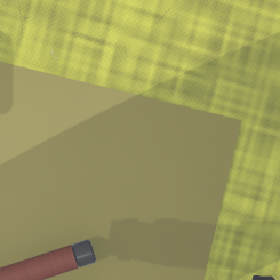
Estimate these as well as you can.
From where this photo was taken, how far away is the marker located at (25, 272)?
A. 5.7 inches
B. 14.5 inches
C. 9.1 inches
C.
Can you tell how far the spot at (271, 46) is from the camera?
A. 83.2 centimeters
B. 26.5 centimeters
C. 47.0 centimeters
B.
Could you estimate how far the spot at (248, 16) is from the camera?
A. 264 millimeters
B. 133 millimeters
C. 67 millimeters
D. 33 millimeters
A.
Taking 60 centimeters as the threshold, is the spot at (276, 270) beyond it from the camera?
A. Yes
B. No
B.
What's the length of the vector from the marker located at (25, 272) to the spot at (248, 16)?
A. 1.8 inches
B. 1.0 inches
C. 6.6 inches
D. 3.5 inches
C.
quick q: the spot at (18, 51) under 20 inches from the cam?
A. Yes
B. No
A.
